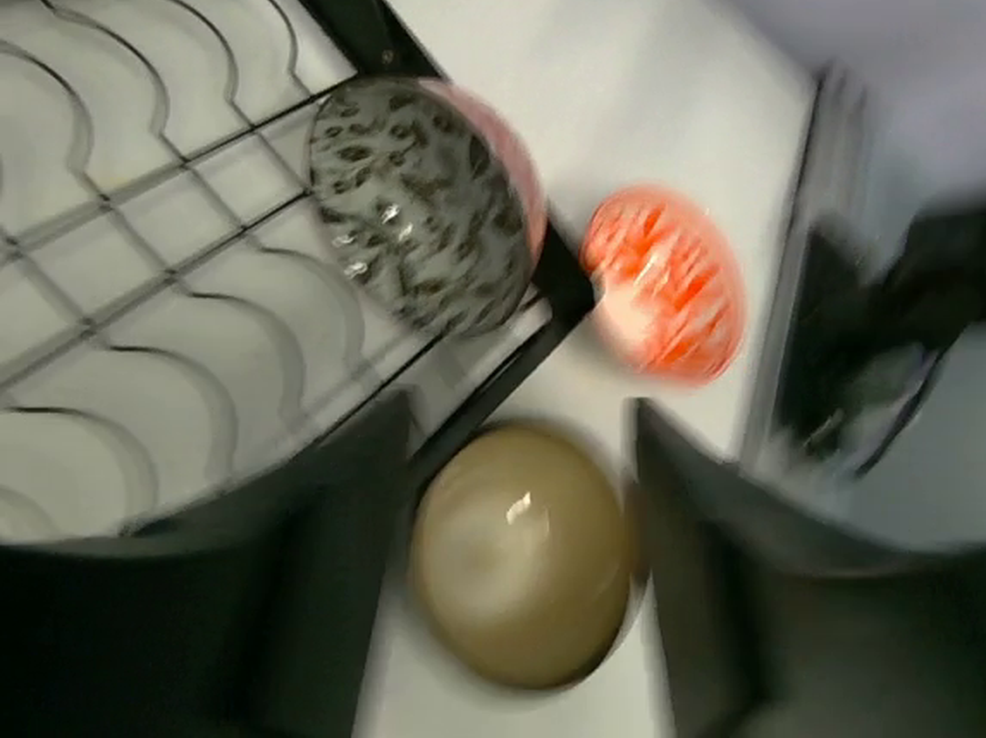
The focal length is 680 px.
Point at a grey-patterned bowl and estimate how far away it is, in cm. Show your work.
Position in the image: (419, 205)
Opposite edges: (360, 79), (479, 333)
Apparent size = √((479 - 360)² + (333 - 79)²) = 280 px
Physical size ≈ 12.0 cm
Depth = focal length · physical size / apparent size = 680 · 12.0 / 280 = 29.1 cm
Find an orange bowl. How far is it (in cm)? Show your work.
Position in the image: (671, 308)
Opposite edges: (642, 186), (687, 380)
Apparent size = √((687 - 642)² + (380 - 186)²) = 199 px
Physical size ≈ 11.2 cm
Depth = focal length · physical size / apparent size = 680 · 11.2 / 199 = 38.3 cm
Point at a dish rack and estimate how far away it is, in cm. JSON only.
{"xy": [190, 338], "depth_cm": 26.7}
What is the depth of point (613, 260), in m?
0.41
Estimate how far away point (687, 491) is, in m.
0.09
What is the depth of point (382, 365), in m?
0.31
